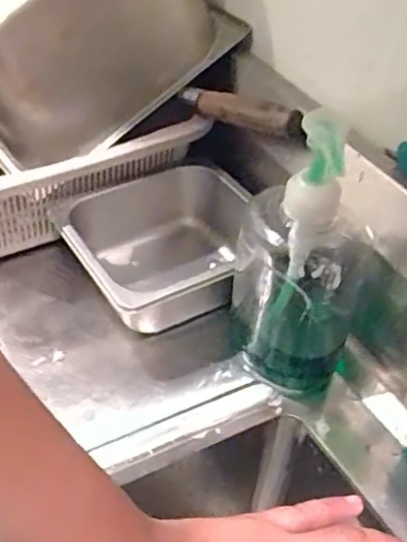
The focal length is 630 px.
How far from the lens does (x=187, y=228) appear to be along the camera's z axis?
64.1 centimetres

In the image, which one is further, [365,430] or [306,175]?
[365,430]

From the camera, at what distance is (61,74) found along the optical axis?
57.9 centimetres

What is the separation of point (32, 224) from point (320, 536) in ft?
1.248

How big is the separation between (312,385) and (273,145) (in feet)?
0.669

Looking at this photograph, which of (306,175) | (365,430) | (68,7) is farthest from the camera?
(68,7)

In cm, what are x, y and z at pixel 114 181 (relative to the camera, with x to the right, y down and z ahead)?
(-8.4, -8.2, 60.5)

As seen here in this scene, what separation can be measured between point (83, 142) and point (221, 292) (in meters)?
0.196

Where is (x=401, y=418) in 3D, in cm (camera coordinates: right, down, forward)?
(15.6, 11.7, 49.8)

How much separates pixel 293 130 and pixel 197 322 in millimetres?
177

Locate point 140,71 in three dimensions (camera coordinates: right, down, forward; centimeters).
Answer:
(-5.8, -17.8, 60.1)

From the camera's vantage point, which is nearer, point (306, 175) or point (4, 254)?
point (306, 175)

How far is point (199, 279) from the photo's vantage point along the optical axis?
0.516m

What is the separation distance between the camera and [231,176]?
0.609 m

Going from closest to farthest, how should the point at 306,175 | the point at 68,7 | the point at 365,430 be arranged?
1. the point at 306,175
2. the point at 365,430
3. the point at 68,7

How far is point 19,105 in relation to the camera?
56.5cm

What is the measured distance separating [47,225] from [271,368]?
25.0 cm

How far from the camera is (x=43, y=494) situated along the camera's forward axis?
288mm

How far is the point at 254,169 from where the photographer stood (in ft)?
1.920

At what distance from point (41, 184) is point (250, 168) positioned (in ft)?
0.610

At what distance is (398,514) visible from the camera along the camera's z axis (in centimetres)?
44.1

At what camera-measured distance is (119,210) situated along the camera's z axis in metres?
0.751
